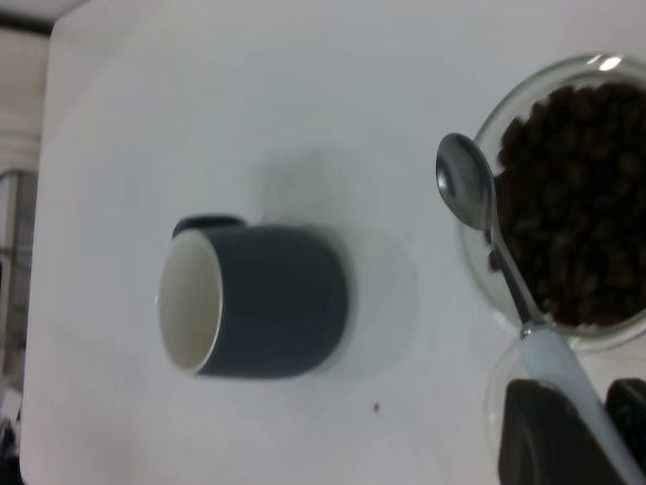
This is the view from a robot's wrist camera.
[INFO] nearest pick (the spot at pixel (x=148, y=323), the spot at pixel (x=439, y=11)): spot at pixel (x=439, y=11)
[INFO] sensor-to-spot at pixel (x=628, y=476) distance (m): 0.113
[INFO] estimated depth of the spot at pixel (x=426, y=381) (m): 0.353
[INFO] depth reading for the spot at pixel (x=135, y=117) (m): 0.654
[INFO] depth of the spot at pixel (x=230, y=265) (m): 0.350
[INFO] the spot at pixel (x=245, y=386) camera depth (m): 0.484
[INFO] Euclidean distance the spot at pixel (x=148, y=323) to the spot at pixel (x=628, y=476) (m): 0.543
